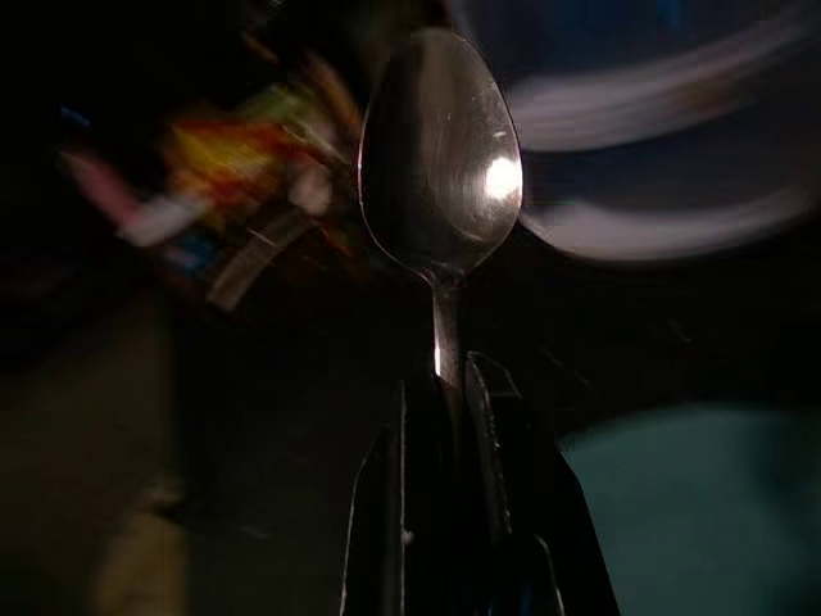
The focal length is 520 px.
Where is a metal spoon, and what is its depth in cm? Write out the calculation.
Location: (439, 154)
Edge pixels: (373, 236), (506, 236)
Size in the image = 506 - 373 = 133 px
Actual size ≈ 3.3 cm
Distance = focal length × actual size / size in the image = 520 × 3.3 / 133 = 12.9 cm
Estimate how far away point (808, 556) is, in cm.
18.2
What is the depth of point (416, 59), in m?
0.129
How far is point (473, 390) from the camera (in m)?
0.090
